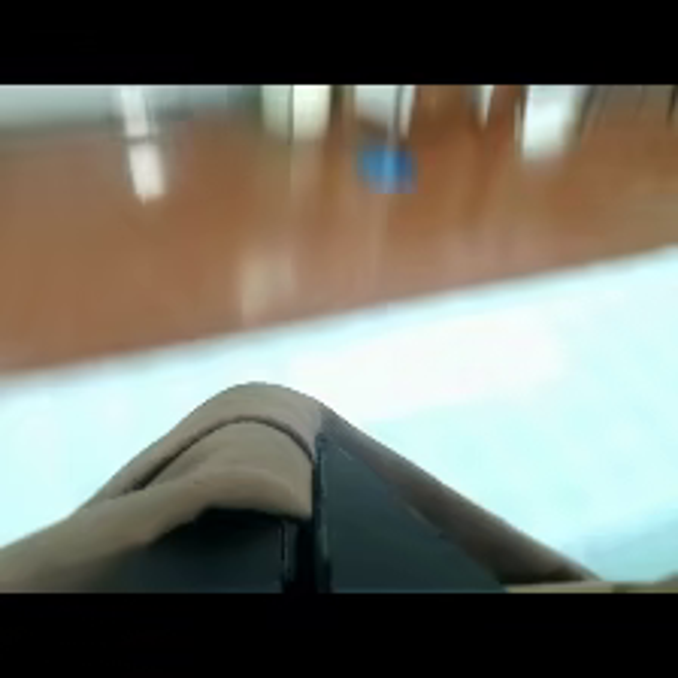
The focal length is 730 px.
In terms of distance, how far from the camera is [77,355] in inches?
32.26

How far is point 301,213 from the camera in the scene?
41.90 inches

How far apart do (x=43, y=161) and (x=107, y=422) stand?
0.526 meters

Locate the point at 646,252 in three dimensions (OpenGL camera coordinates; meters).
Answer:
(0.489, 0.145, -1.077)

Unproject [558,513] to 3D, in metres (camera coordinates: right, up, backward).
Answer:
(0.248, -0.166, -0.744)

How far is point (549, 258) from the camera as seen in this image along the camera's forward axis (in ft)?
3.428

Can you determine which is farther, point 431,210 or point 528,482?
point 431,210

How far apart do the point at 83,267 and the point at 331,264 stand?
32.4cm

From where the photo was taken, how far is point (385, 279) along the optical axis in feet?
3.207

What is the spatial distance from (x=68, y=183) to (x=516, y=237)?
66.2cm

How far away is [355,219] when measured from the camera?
1068 millimetres

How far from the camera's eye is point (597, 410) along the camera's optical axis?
2.792 feet

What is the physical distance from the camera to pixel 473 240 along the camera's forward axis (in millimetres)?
1058

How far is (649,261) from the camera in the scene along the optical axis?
3.483ft

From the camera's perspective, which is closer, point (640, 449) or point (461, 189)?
point (640, 449)

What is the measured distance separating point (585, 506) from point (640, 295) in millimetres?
387

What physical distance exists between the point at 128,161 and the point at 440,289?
51.9 cm

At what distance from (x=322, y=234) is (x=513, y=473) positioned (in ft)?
1.451

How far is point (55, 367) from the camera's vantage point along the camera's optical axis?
0.803 metres

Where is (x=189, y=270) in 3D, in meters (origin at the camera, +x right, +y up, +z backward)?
(-0.165, 0.104, -0.949)
